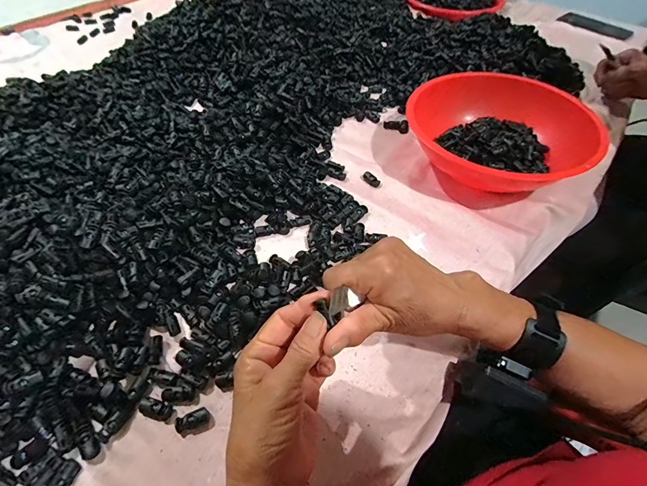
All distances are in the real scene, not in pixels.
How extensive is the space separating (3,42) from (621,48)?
1314 millimetres

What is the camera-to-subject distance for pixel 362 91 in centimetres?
64.5

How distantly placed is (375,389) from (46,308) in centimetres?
31.9

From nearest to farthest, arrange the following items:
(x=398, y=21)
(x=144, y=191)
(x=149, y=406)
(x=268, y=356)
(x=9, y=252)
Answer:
(x=268, y=356), (x=149, y=406), (x=9, y=252), (x=144, y=191), (x=398, y=21)

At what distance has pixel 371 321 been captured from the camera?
259mm

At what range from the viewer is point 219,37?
642mm

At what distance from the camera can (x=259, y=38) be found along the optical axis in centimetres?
59.6

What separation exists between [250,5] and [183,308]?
57.4 cm

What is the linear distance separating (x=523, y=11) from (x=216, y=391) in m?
1.10

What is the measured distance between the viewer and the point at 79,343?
1.076 ft

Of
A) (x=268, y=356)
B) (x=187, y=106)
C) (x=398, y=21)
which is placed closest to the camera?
(x=268, y=356)

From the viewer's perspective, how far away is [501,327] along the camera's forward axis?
10.94 inches

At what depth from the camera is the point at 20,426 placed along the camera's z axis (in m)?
0.28

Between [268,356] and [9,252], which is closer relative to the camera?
[268,356]

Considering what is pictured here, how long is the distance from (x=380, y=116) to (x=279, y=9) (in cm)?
27.4

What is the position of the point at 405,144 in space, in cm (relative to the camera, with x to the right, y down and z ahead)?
(12.9, -15.4, 54.3)

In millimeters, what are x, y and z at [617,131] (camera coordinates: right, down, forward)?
(505, -192, 593)

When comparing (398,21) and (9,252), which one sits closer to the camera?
(9,252)

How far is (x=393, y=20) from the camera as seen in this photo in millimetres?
775

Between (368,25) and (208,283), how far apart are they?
702mm

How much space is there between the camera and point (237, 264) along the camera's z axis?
0.40 metres

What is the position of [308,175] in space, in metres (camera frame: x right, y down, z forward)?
(-0.021, -0.094, 0.481)

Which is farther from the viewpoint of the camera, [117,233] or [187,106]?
[187,106]
